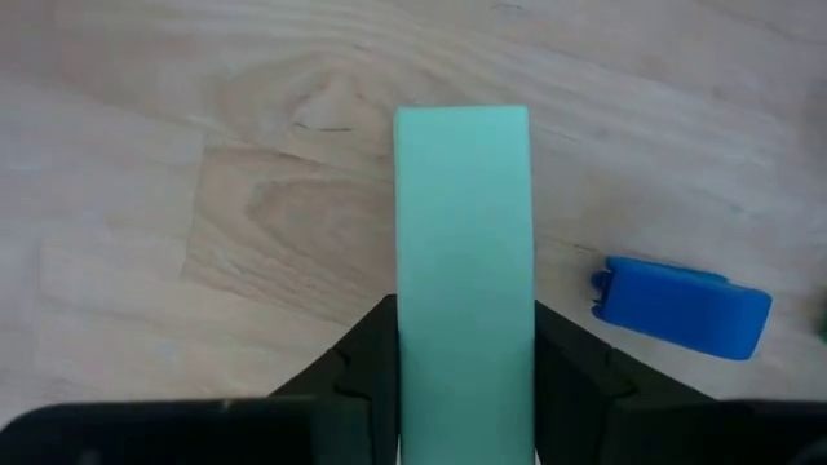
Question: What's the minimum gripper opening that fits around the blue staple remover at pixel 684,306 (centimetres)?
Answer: Approximately 2.0 cm.

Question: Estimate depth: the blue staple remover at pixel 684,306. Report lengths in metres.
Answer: Approximately 0.111 m.

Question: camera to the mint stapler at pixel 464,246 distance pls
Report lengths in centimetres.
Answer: Approximately 9.2 cm.

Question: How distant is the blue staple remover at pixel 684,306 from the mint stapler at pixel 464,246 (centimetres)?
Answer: Approximately 6.6 cm.

